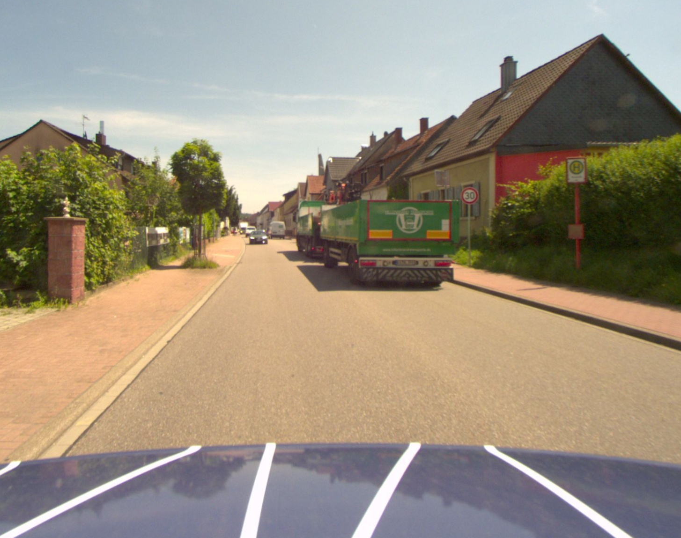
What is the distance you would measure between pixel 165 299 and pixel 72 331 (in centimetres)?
326

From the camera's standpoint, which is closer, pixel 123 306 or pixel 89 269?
pixel 123 306

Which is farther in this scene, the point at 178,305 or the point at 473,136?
the point at 473,136

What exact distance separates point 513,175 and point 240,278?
12.0 m

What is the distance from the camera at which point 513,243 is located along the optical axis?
15.7m

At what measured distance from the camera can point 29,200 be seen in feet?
27.6

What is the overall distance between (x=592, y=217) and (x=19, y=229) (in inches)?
531

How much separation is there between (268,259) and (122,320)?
1516cm

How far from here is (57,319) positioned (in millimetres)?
7171

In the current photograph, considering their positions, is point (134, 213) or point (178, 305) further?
point (134, 213)

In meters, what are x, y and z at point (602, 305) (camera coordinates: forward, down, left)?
(9.31, 0.64, -4.90)

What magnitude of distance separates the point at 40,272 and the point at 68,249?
1.45 metres

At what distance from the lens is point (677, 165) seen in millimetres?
9234

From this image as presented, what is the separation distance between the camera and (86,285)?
868cm

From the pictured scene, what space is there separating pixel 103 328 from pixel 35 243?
4018 mm

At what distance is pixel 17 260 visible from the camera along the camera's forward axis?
7444 millimetres

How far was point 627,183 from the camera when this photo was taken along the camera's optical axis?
10.4 m

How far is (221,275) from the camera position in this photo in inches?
580

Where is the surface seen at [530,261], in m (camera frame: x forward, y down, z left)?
(13.18, -0.28, -5.16)

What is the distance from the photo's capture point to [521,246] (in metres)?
14.2

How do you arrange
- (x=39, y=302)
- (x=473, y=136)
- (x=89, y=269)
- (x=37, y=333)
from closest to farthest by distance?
1. (x=37, y=333)
2. (x=39, y=302)
3. (x=89, y=269)
4. (x=473, y=136)

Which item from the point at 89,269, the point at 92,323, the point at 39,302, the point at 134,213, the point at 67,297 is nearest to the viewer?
the point at 92,323

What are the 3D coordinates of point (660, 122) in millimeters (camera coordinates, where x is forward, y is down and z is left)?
(20311, -6368, -13335)
